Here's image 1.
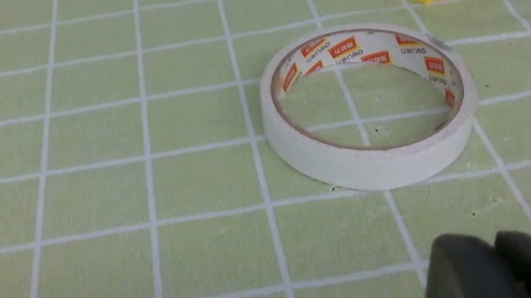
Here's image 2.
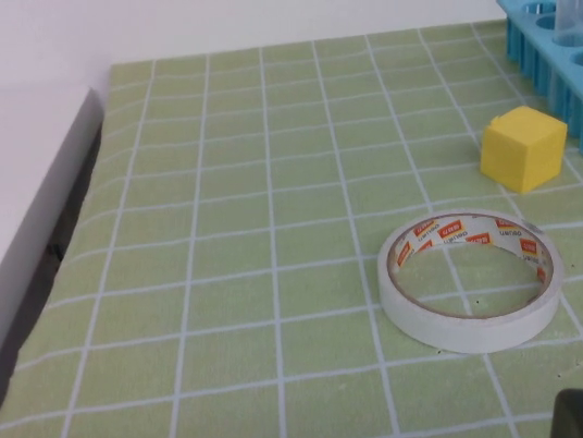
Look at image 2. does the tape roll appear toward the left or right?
right
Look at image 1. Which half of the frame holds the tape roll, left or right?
right
